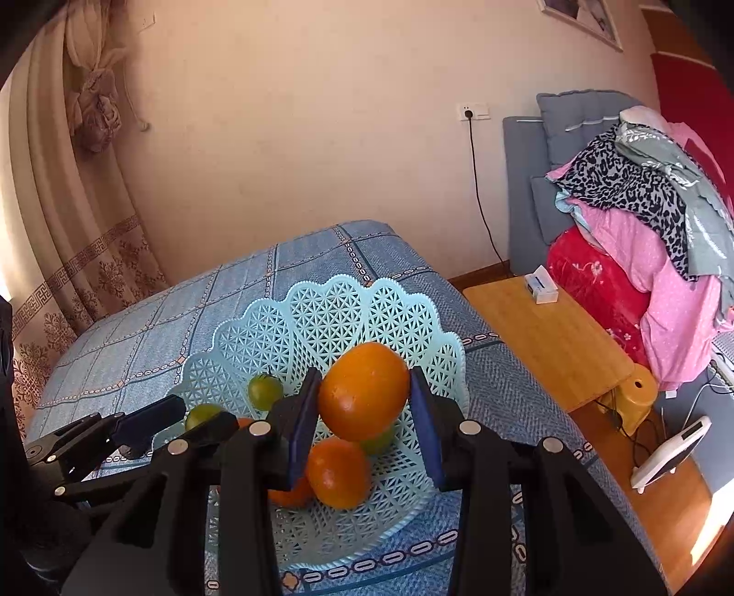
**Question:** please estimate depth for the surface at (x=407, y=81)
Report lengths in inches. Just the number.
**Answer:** 35.0

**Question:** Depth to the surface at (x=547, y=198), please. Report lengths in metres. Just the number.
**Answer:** 1.011

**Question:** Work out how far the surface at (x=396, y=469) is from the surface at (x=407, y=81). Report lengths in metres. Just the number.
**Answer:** 1.264

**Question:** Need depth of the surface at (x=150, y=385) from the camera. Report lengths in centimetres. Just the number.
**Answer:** 26.7

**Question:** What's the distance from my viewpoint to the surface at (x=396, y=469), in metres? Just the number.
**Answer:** 0.137

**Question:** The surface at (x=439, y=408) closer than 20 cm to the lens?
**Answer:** Yes

